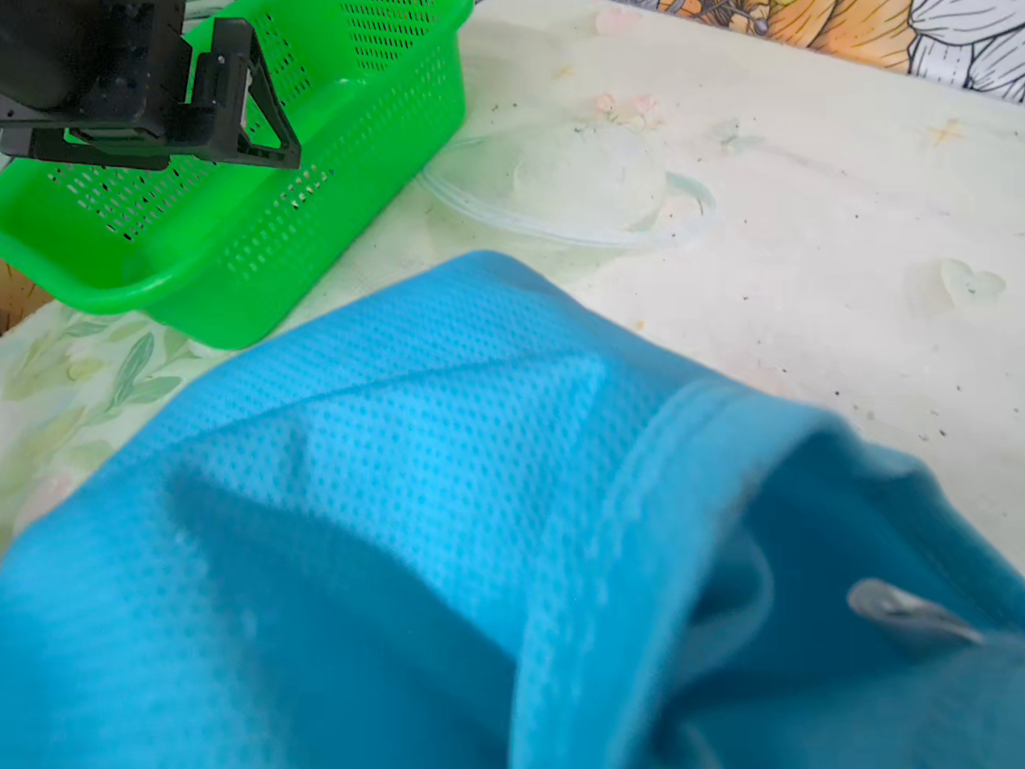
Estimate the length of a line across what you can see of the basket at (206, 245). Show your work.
True span ≈ 33.8 cm
Opposite edges: (66, 302), (469, 9)
Span in pixels = √((469 − 66)² + (302 − 9)²) = 498 px
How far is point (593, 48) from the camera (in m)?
0.534
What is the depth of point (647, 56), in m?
0.508
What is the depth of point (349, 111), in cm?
37.1
